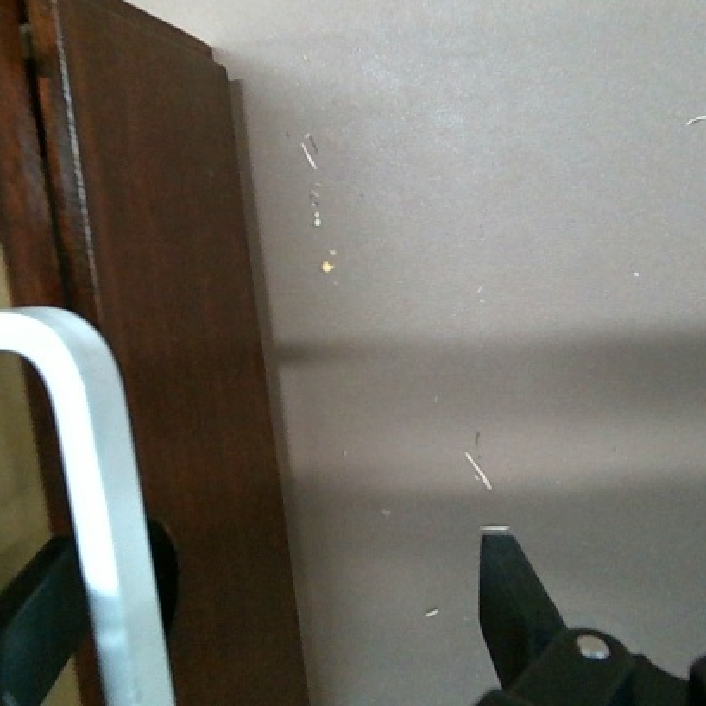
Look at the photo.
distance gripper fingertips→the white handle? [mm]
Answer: I'd put it at 77 millimeters.
